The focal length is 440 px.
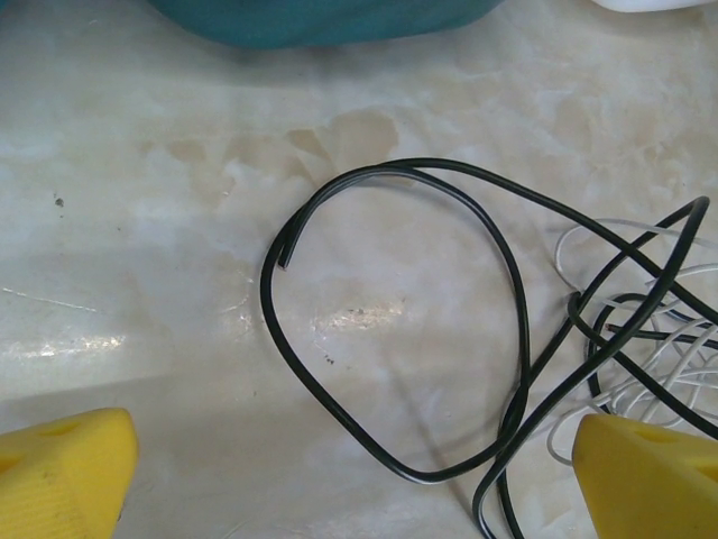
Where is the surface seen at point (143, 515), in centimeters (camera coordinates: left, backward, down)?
(5.5, -11.6, 6.4)

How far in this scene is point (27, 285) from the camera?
11.1 centimetres

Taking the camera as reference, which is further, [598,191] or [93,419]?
[598,191]

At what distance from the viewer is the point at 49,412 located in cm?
11.1

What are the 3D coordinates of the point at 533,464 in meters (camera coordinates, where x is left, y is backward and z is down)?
(-0.069, -0.165, 0.072)

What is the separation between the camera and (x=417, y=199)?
0.157 metres

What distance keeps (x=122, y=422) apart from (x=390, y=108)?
12.6 cm

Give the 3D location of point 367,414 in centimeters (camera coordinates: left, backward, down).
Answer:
(-0.5, -14.2, 4.6)

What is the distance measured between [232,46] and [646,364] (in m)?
0.205

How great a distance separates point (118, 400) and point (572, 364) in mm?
163

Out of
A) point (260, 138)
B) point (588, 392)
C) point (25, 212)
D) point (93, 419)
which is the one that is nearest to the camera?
point (93, 419)

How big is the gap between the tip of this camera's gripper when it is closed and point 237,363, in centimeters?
5.0

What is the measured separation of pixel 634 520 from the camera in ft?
0.249

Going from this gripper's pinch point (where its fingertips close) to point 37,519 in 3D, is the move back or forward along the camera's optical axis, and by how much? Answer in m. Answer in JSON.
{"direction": "back", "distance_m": 0.026}

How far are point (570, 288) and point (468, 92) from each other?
88 millimetres

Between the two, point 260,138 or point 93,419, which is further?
point 260,138

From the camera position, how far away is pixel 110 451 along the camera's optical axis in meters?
0.086

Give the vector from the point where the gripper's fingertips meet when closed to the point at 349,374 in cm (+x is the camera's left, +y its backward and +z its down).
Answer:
(0.1, -4.8, -0.2)

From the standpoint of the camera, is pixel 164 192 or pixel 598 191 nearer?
pixel 164 192

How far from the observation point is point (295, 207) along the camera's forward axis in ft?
0.458

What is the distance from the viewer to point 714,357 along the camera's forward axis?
0.678ft

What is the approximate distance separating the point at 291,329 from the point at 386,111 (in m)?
0.082

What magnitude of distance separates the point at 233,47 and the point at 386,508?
154 mm

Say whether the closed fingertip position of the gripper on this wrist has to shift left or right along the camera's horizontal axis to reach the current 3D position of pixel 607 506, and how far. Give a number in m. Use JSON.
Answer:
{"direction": "right", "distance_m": 0.048}

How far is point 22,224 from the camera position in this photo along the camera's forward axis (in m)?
0.112

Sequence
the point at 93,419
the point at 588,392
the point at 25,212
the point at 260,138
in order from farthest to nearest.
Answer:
the point at 588,392 > the point at 260,138 > the point at 25,212 > the point at 93,419

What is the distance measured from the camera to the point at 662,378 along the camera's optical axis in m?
0.194
